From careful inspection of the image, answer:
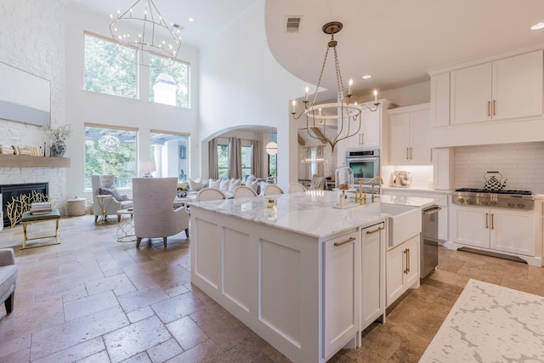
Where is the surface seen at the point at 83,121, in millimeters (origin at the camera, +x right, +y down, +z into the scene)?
(-5259, -1662, 7070)

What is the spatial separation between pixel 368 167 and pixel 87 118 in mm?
7556

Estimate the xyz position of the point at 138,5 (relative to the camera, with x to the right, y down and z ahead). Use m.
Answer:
(-3.61, -4.74, 6.82)

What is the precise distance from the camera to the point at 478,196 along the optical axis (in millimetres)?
3602

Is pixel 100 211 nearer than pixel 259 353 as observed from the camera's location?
No

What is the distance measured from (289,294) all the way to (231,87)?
7.29 metres

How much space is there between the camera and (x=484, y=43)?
314cm

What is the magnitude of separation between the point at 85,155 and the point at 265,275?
772cm

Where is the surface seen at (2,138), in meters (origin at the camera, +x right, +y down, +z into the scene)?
(-5.45, -0.86, 5.12)

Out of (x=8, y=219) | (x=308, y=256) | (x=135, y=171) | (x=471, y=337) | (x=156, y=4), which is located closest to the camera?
(x=308, y=256)

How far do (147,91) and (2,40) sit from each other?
11.0 feet

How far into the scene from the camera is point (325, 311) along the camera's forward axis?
4.78ft

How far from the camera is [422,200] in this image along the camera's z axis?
118 inches

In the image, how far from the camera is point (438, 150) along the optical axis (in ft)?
13.6

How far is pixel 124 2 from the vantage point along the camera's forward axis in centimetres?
672

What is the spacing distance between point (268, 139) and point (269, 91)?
535cm

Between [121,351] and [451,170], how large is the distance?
4832mm

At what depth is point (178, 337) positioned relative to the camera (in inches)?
72.9

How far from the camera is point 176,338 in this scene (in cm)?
183

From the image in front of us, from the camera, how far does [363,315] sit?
5.84 ft

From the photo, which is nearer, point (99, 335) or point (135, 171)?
point (99, 335)

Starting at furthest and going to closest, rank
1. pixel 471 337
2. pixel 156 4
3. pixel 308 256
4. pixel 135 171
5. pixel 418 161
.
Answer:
pixel 135 171 > pixel 156 4 > pixel 418 161 > pixel 471 337 > pixel 308 256

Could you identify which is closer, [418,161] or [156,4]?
[418,161]
